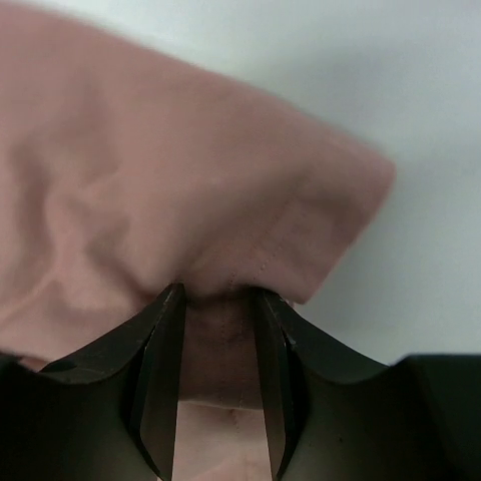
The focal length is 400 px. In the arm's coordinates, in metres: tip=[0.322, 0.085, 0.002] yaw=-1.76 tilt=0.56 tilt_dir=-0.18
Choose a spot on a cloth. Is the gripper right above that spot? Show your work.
Cloth: pixel (85, 170)
Spot straight below the gripper: (217, 294)
Gap right in the picture ≈ -0.046 m
Gap up in the picture ≈ 0.047 m
Picture right, in the arm's axes = (cos(yaw), sin(yaw)) = (cos(-1.76), sin(-1.76)) = (-0.188, -0.982)
Picture up, in the arm's axes = (-sin(yaw), cos(yaw)) = (0.982, -0.188)
Move = gap right × picture right + gap up × picture up = -0.046 × (-0.188, -0.982) + 0.047 × (0.982, -0.188) = (0.055, 0.036) m
Goal = tip + move = (0.322, 0.085) + (0.055, 0.036) = (0.377, 0.121) m
Length of the move = √(0.055² + 0.036²) = 0.066 m
Lined up (within 0.02 m)? 0.066 ≥ 0.02, so no
